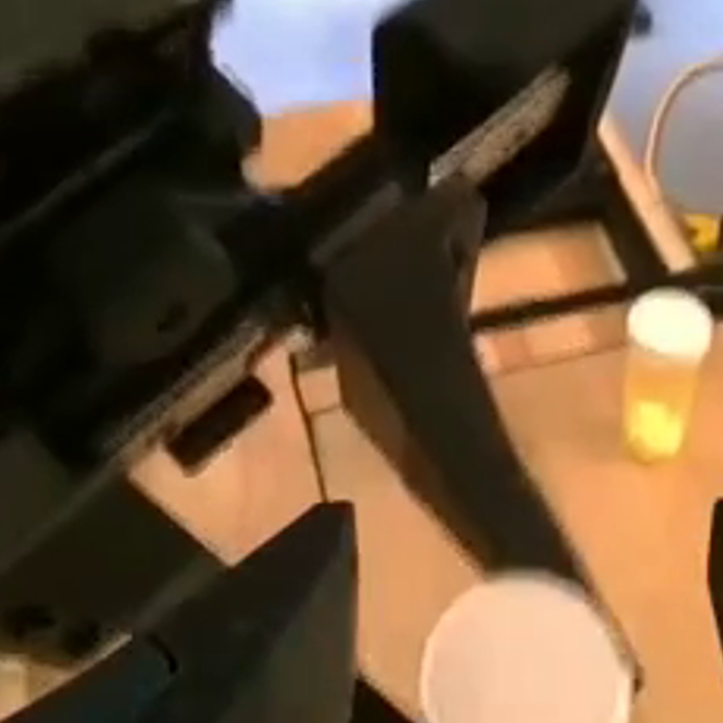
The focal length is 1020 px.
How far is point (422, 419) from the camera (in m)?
0.152
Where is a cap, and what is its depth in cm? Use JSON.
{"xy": [526, 671], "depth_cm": 13.0}
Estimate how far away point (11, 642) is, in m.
0.133
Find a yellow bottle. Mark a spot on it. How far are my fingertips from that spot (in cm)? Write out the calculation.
Where the fingertips would meet: at (553, 538), depth ≈ 10.9 cm
Yellow bottle: at (661, 372), depth ≈ 33.4 cm
Forward = object depth − fingertip depth = 33.4 − 10.9 = 22.5 cm
Right of the fingertips ≈ 5.7 cm
Down from the fingertips ≈ -1.6 cm
Straight-line distance = √(forward² + right² + down²) = √(22.5² + 5.7² + (-1.6)²) = 23.3 cm
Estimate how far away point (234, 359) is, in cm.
15.3
